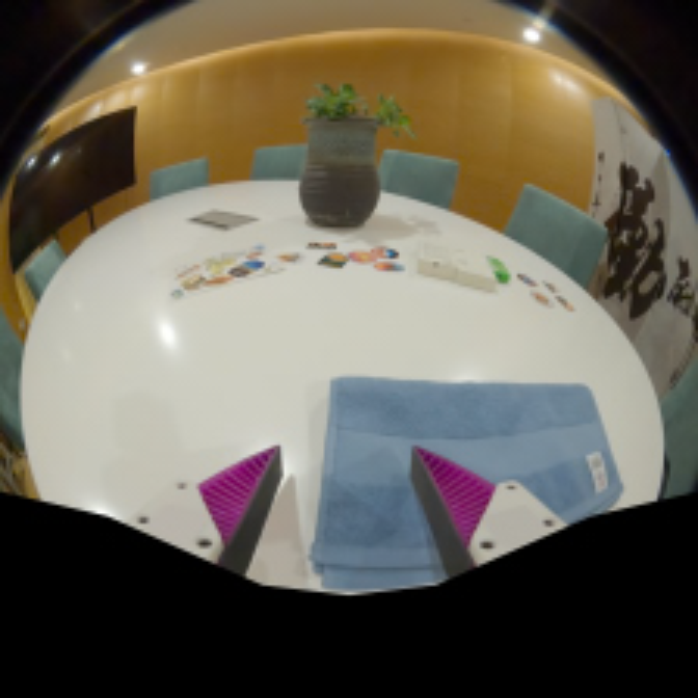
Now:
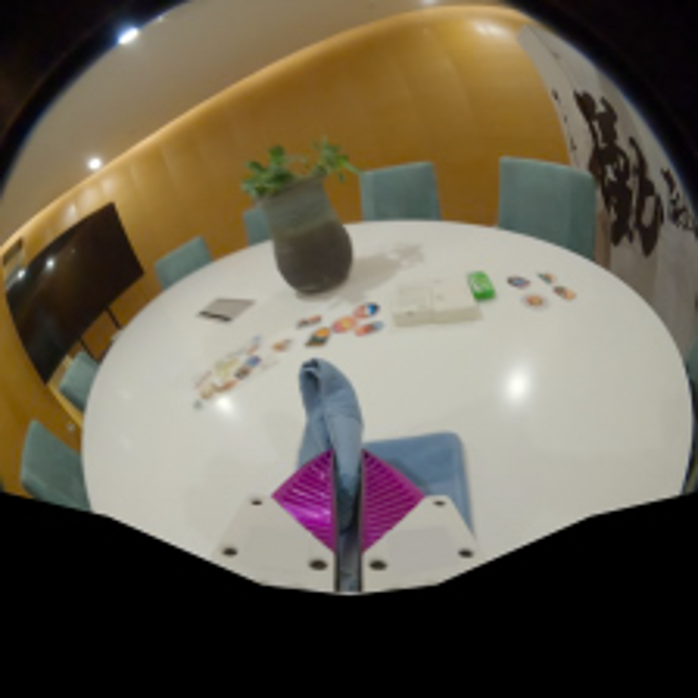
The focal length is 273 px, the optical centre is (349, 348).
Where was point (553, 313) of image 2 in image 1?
[555, 314]
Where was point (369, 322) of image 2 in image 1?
[388, 262]
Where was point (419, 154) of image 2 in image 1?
[442, 154]
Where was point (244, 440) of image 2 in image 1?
[234, 336]
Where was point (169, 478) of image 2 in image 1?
[122, 367]
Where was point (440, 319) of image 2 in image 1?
[461, 280]
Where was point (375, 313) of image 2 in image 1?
[394, 257]
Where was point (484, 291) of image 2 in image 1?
[501, 273]
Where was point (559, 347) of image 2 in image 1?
[561, 338]
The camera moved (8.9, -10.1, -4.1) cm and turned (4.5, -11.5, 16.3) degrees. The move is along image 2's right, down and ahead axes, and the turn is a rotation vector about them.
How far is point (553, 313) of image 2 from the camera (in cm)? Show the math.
Match in image 1: (555, 314)
Lens distortion: too large to triangulate
Estimated depth ≈ 38.6 cm
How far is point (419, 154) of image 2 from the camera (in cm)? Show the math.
Match in image 1: (442, 154)
Lens distortion: too large to triangulate
Estimated depth ≈ 200.1 cm
